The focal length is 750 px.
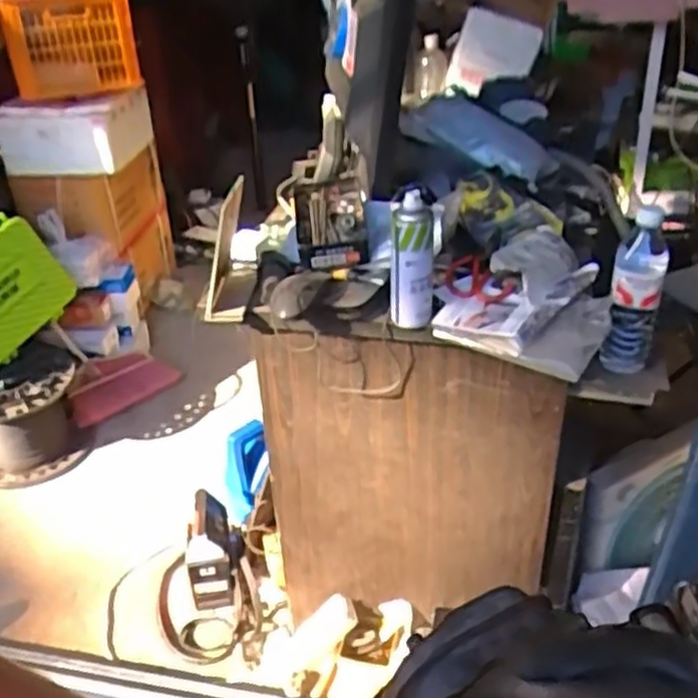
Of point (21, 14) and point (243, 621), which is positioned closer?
point (243, 621)

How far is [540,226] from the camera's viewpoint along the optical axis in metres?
1.049

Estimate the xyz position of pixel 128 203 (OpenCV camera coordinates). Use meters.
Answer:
(-0.620, -0.411, 2.113)

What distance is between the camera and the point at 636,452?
4.294ft

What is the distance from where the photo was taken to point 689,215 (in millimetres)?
2177

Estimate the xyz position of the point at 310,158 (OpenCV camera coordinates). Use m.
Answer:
(-0.067, -0.328, 1.296)

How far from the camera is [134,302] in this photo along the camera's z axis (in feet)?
6.908

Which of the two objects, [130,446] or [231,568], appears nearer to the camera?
[231,568]

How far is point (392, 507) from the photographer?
1.167 m

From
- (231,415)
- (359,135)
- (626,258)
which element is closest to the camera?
(626,258)

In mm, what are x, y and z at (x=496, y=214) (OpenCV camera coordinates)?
(214, -195, 1082)

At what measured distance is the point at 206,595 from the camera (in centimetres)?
147.4

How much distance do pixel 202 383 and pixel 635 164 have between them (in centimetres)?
139.4

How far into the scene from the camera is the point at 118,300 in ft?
6.729

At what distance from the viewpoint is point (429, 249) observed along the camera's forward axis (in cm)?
89.6

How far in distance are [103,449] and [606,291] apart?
1.400m

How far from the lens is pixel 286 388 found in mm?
1109

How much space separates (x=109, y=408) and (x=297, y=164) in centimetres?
100.9

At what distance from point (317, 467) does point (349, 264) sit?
0.354 meters

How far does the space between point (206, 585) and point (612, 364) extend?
88.9cm

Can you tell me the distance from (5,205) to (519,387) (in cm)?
158.1

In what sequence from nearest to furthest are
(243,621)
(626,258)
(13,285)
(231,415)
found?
1. (626,258)
2. (243,621)
3. (13,285)
4. (231,415)

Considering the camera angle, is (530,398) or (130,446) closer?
(530,398)
